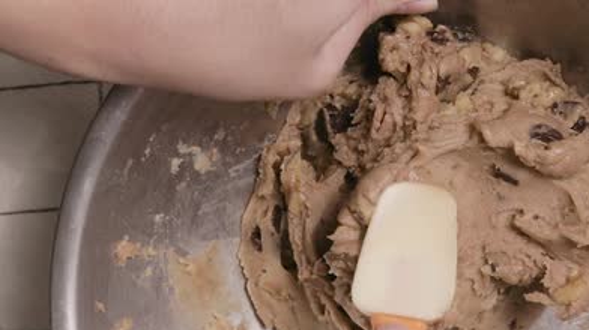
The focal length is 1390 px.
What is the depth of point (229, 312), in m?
0.683
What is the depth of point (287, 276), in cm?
68.1
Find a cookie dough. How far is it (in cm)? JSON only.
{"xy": [499, 189], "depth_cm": 64.7}
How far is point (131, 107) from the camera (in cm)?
60.5
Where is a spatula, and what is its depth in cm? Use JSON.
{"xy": [407, 258], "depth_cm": 61.4}
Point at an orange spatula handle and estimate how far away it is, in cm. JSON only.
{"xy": [401, 321], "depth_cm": 61.2}
